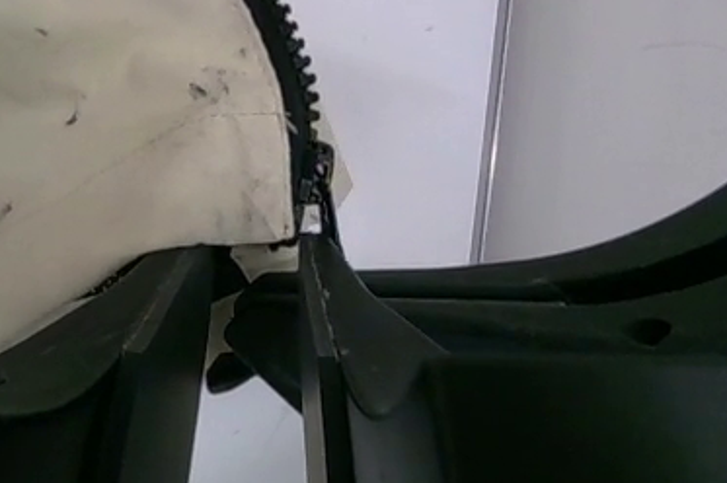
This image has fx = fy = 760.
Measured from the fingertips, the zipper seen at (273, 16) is 4 centimetres away.
